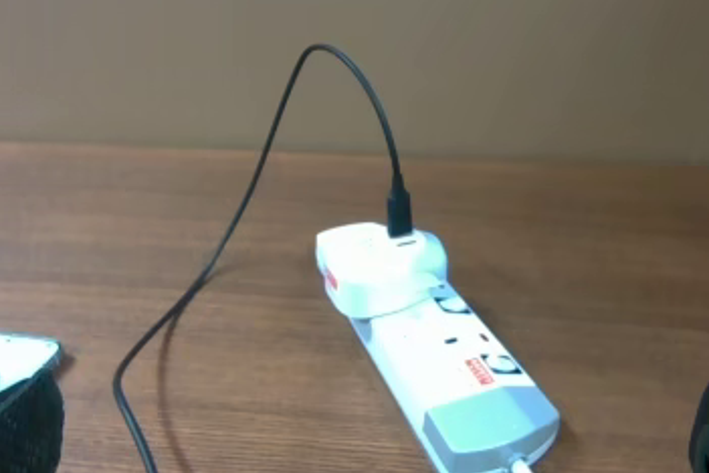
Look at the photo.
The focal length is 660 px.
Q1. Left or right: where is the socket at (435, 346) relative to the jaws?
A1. right

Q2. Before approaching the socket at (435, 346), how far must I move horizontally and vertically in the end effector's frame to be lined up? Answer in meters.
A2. right by 0.030, down by 0.162

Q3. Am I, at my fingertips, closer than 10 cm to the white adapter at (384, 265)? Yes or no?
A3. No.

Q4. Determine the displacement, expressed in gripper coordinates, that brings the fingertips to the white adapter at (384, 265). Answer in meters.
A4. right by 0.003, down by 0.130, forward by 0.242

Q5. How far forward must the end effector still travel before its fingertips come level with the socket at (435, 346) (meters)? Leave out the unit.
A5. 0.212

